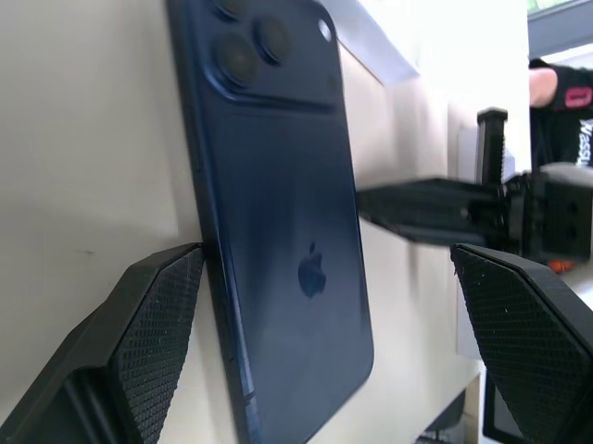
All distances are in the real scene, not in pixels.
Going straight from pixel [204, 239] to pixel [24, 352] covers 0.04 m.
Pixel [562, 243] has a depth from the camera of 0.17 m.
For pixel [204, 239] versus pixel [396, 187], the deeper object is pixel [396, 187].
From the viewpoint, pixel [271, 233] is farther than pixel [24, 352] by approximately 0.03 m.
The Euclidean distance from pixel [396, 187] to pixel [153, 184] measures 0.10 m.
